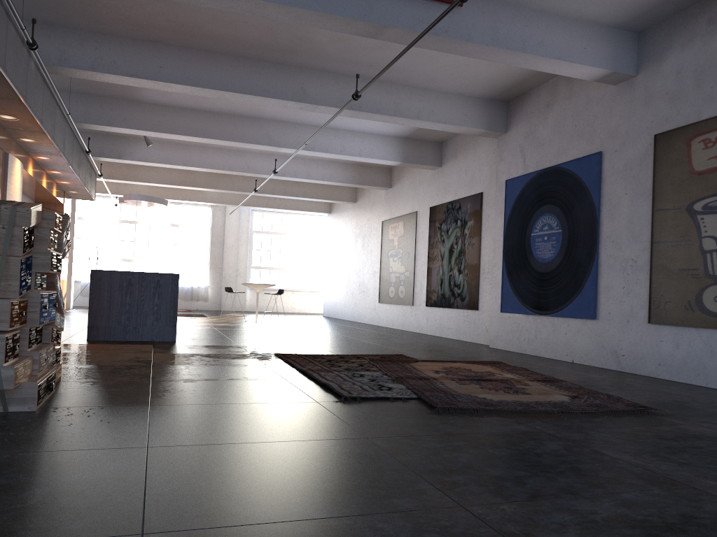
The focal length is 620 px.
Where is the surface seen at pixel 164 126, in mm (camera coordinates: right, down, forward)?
(-3882, -2743, 10899)

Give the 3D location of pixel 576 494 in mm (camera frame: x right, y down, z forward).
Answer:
(770, 855, 2489)

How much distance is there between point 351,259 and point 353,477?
52.0ft

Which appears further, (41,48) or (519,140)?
(519,140)

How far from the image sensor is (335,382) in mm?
5105

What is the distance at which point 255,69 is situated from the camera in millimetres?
8599

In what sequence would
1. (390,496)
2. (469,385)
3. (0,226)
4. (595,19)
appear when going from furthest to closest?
(595,19)
(469,385)
(0,226)
(390,496)

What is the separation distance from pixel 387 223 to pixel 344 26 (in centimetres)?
943

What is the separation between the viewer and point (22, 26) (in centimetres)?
605

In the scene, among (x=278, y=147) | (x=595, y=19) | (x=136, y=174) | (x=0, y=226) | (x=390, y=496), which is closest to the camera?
(x=390, y=496)

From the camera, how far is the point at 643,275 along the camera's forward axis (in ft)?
23.0

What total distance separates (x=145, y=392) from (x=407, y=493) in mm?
2728

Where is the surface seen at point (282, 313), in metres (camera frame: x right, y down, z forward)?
(-3.60, 1.11, 21.82)

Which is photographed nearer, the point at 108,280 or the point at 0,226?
the point at 0,226

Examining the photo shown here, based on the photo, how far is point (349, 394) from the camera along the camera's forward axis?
454 cm

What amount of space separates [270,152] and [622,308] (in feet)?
31.1

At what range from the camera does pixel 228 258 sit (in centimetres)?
2227

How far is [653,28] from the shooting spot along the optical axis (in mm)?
7046

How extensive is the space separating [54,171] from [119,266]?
1093cm

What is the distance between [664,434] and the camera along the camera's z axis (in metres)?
3.74

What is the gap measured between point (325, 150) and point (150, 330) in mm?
5042

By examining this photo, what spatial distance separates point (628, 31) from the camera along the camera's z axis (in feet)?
23.7

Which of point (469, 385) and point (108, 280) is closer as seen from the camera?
point (469, 385)
